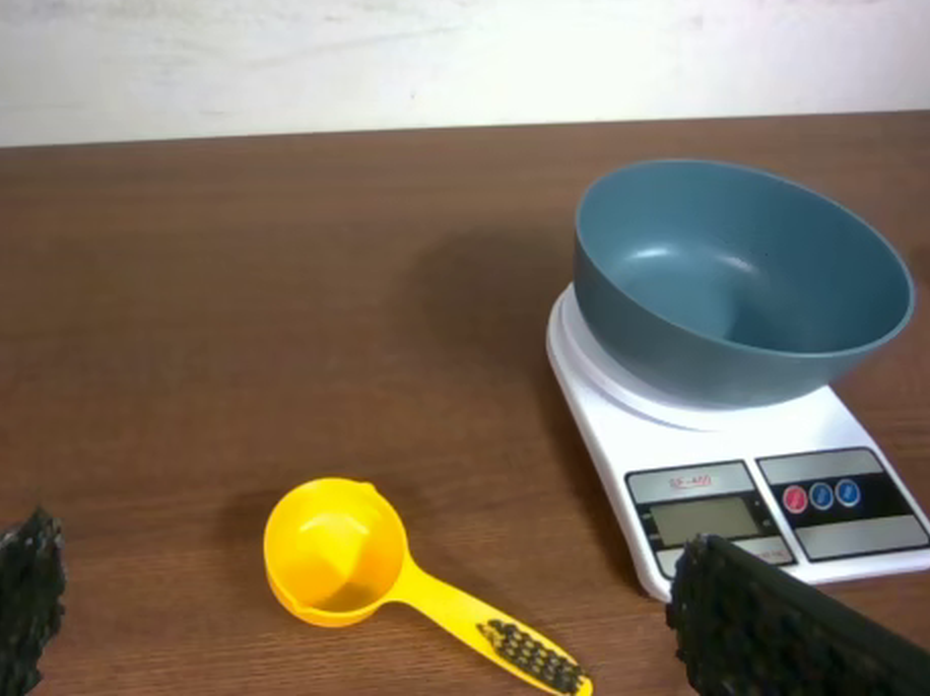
You point straight at the yellow scoop after moving 1.6 centimeters to the left and 17.0 centimeters down.
The distance from the camera to the scale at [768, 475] is 34.0 centimeters.
Along where the gripper points, the separation between its tips and the yellow scoop is 16.3 centimeters.
